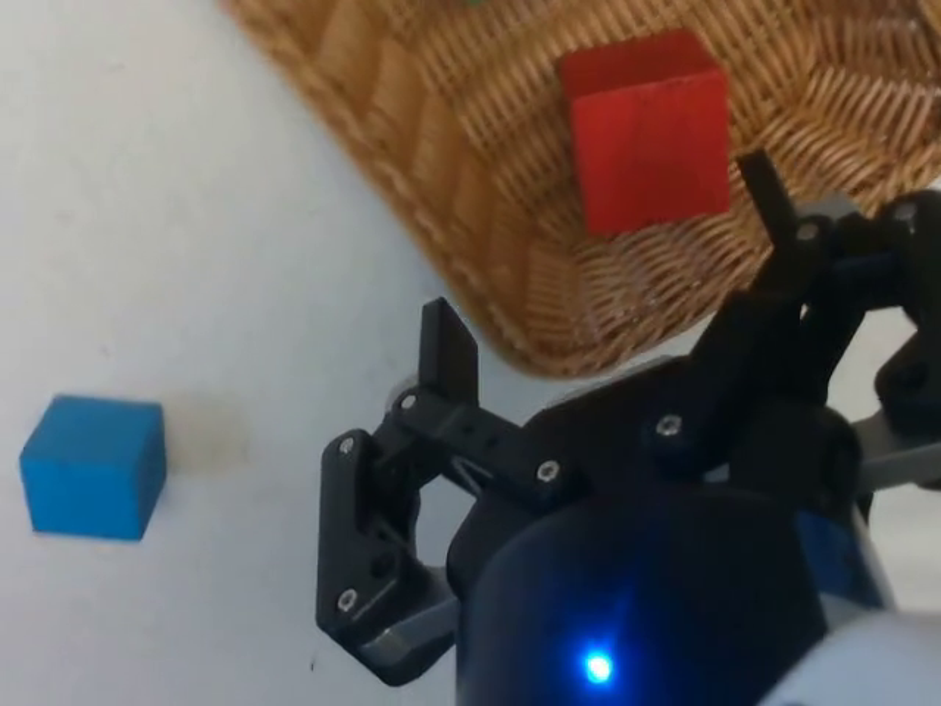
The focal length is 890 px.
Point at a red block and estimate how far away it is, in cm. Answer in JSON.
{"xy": [649, 99], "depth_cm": 28.5}
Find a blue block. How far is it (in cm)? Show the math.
Pixel: (93, 462)
Edge pixels: (20, 461), (165, 474)
Size in the image = √((165 - 20)² + (474 - 461)²) = 146 px
Actual size ≈ 7.1 cm
Depth = focal length · actual size / size in the image = 890 · 7.1 / 146 = 43.3 cm
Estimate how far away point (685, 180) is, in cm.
30.0
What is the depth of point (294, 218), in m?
0.383
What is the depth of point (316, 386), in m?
0.435
